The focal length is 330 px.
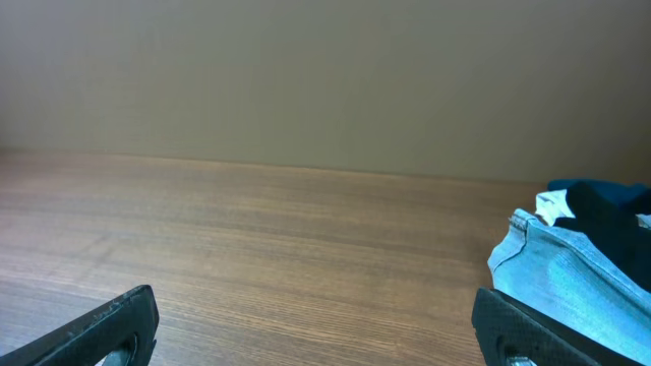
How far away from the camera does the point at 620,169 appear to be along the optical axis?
518mm

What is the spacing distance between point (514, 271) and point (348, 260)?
0.176 metres

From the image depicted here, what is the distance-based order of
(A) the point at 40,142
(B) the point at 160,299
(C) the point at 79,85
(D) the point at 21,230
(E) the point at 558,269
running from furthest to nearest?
(A) the point at 40,142
(C) the point at 79,85
(D) the point at 21,230
(B) the point at 160,299
(E) the point at 558,269

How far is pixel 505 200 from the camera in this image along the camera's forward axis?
0.515 m

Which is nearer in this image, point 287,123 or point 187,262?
point 187,262

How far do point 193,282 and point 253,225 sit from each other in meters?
0.124

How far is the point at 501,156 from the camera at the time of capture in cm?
55.1

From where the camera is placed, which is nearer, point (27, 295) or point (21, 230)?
point (27, 295)

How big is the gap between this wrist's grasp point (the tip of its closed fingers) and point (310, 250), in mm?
325

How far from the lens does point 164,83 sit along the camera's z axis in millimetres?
628

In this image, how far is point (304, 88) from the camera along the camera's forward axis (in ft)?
1.876

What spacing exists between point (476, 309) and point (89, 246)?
1.609 feet

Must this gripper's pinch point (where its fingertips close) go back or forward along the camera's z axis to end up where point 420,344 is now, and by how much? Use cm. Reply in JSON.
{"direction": "forward", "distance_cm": 19.7}

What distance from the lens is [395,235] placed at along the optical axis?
1.446 feet

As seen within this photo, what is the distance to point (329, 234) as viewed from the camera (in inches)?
17.58

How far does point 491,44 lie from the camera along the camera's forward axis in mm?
479

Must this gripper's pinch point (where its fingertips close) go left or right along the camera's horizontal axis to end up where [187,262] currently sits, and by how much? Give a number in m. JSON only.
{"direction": "left", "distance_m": 0.164}

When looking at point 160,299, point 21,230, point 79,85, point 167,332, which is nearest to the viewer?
point 167,332

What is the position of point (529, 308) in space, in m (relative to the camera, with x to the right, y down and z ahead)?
(0.049, 0.030, 0.078)

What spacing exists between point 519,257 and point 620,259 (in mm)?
81

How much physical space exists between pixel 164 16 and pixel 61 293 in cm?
46.0

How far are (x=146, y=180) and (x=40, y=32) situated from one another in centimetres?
36.4

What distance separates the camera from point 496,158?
0.554 m

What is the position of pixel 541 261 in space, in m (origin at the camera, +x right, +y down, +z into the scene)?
(0.206, 0.075, 0.308)

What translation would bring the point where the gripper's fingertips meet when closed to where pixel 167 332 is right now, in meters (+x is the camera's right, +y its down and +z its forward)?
(-0.145, 0.107, 0.213)

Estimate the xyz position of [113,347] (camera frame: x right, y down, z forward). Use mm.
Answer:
(-48, 38, 75)

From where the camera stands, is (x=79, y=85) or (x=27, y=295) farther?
(x=79, y=85)
